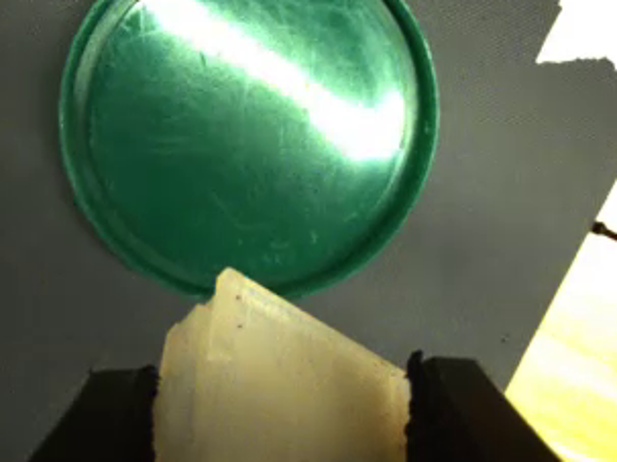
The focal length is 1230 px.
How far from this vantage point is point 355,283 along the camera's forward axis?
0.292 metres

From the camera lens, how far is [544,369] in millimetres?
310

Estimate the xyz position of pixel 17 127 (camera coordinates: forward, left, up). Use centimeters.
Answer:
(27.6, 6.5, 2.3)

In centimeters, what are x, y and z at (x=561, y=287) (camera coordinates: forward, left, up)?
(30.4, -6.2, -1.4)

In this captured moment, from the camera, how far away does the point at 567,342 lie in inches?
12.16

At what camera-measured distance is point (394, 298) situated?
0.967ft

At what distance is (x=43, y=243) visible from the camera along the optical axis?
284mm

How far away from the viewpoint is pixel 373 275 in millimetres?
292

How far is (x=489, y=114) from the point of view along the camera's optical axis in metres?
0.287

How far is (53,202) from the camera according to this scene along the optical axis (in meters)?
0.282

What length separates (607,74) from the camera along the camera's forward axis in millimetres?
290

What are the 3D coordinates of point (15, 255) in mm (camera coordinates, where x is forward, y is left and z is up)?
(285, 68, -6)
